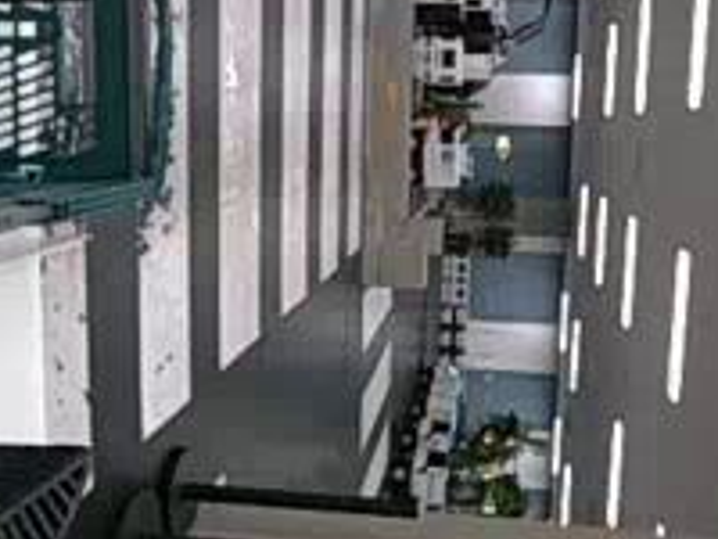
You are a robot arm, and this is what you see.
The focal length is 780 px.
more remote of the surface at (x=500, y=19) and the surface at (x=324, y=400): The surface at (x=500, y=19).
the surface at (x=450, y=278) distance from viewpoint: 14.15 metres.
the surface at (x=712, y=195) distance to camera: 5.48 metres.
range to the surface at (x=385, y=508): 2.81 metres.
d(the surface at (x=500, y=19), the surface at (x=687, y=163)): 4.78 metres.
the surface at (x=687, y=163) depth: 6.26 metres.
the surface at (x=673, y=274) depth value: 6.59 metres.
